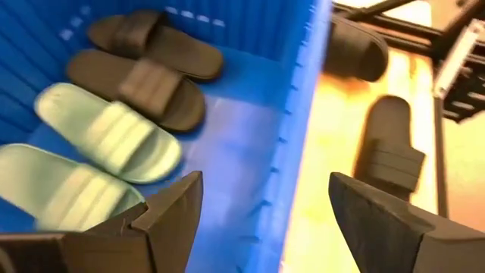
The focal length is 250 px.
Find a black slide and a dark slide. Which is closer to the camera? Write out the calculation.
Black slide: pixel (358, 51), depth ≈ 45.1 cm
Dark slide: pixel (389, 161), depth ≈ 39.5 cm
Compare the depths: 39.5 < 45.1
Closer: dark slide
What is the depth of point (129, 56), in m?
0.45
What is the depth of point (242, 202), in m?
0.40
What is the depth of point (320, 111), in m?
0.48
